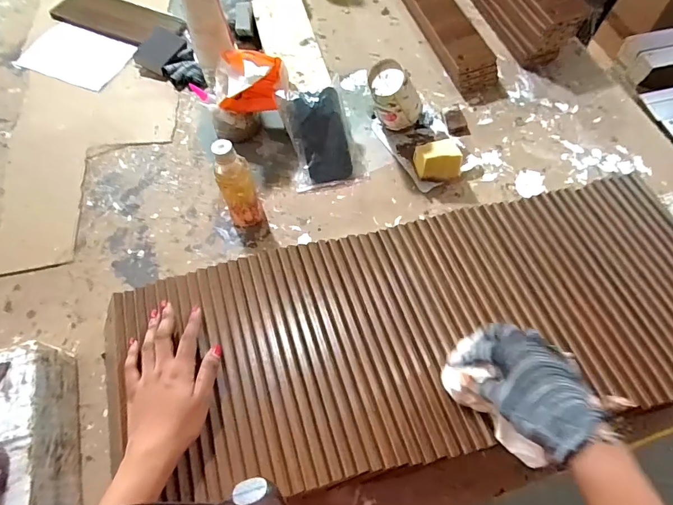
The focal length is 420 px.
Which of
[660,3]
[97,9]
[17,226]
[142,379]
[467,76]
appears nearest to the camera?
[142,379]

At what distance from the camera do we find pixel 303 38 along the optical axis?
0.877m

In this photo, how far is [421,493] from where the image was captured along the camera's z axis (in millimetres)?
526

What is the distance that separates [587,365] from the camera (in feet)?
1.600

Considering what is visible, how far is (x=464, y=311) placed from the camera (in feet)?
1.712

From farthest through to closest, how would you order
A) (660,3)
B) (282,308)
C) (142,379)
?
(660,3) → (282,308) → (142,379)

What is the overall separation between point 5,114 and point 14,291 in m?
0.447

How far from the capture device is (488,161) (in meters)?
0.773

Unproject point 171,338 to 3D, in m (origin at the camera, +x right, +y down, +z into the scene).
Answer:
(-0.198, 0.103, 0.503)

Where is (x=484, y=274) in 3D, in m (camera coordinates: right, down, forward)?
(0.197, 0.030, 0.557)

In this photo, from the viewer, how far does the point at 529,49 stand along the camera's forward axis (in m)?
0.864

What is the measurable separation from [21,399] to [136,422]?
0.548ft

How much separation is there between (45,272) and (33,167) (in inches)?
8.69

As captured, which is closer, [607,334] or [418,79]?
[607,334]

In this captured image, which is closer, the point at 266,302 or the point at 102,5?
the point at 266,302

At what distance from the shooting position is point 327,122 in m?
0.734

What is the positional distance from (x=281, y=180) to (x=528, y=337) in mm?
500

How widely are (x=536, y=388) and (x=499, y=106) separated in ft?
2.097

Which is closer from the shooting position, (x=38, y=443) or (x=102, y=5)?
(x=38, y=443)

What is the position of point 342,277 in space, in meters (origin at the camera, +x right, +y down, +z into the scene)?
(0.008, 0.033, 0.559)

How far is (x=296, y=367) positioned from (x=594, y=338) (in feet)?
1.192

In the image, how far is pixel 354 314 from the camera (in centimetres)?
53.3

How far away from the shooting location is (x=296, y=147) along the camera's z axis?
755mm
